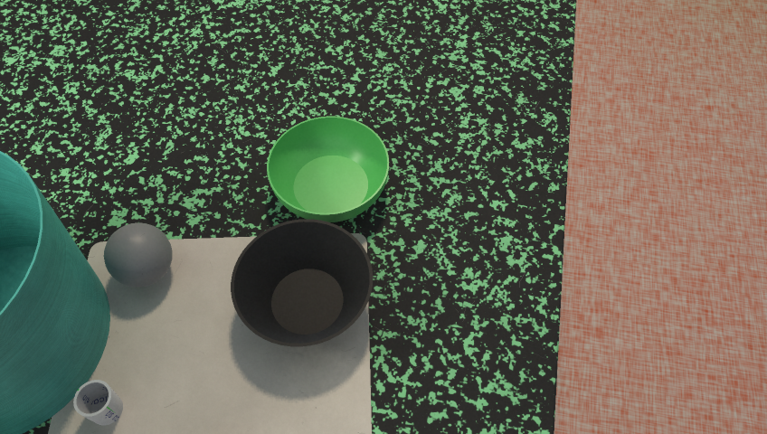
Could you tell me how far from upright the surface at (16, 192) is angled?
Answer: 3°
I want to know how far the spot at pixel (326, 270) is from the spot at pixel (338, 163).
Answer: 14 centimeters
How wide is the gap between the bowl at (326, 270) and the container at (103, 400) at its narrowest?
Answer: 13 centimeters
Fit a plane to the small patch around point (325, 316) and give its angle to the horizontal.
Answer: 0°
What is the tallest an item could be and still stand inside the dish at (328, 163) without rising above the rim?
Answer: 4 centimeters
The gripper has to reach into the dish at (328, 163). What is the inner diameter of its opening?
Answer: 13 centimeters
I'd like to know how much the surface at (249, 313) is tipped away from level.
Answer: 60°
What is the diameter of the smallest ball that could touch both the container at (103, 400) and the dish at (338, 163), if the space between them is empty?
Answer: 25 centimeters
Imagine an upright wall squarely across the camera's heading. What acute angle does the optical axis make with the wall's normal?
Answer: 58°
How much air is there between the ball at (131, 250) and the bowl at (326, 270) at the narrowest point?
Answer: 8 centimeters
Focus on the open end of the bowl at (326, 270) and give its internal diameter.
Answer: 13 centimeters
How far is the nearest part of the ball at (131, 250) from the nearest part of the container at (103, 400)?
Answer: 10 centimeters
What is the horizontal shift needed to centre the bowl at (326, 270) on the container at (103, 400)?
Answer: 22 centimeters
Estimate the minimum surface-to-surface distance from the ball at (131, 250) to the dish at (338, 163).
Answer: 12 centimeters
